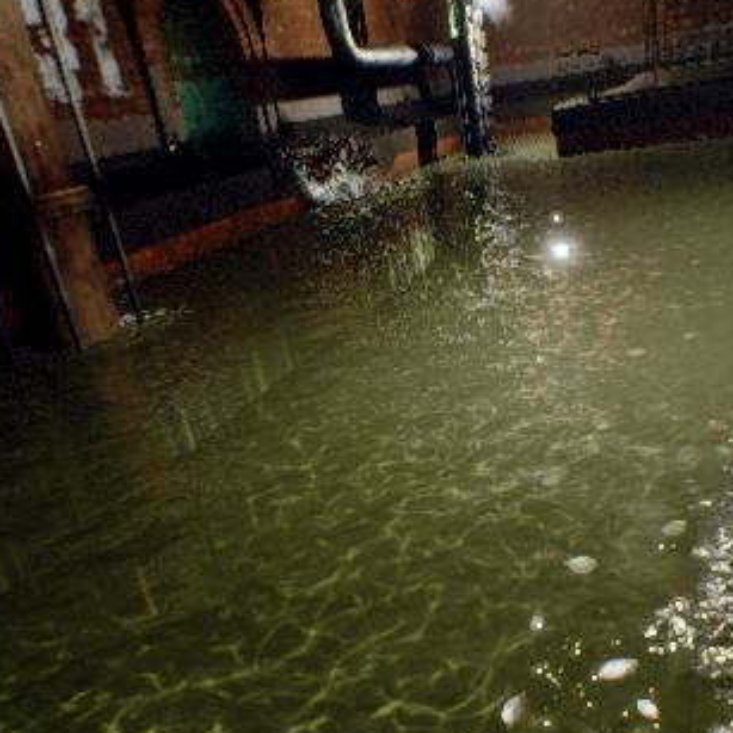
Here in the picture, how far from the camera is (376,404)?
16.6 m

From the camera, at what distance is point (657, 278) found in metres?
20.7

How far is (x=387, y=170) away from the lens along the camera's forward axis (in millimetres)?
22596

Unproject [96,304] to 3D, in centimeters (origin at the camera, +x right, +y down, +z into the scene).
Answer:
(-313, -69, 941)

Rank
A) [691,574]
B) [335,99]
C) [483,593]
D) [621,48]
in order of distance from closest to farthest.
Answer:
[691,574]
[483,593]
[335,99]
[621,48]

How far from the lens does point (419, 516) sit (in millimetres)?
11998

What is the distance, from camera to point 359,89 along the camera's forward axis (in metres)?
26.4

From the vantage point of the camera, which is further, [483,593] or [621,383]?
[621,383]

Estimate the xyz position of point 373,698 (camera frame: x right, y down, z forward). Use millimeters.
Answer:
(109, 3872, 8621)

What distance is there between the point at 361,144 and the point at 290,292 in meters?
5.70

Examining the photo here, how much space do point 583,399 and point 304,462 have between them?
573cm

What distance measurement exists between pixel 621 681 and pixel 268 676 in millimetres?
4292

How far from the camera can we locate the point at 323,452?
48.1ft

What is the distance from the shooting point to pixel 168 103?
56.3 ft

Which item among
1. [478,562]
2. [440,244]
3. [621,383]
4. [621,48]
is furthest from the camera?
[621,48]

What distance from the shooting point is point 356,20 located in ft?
86.7

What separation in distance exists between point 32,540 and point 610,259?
1670cm

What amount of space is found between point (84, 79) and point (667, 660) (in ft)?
46.4

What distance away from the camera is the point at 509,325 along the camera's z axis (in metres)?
20.7

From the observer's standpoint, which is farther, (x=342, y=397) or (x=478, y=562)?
(x=342, y=397)

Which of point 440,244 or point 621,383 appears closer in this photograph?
point 621,383

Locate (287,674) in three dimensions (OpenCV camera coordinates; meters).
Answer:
(-0.95, 3.85, 9.34)

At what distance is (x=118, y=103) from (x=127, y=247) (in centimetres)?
482
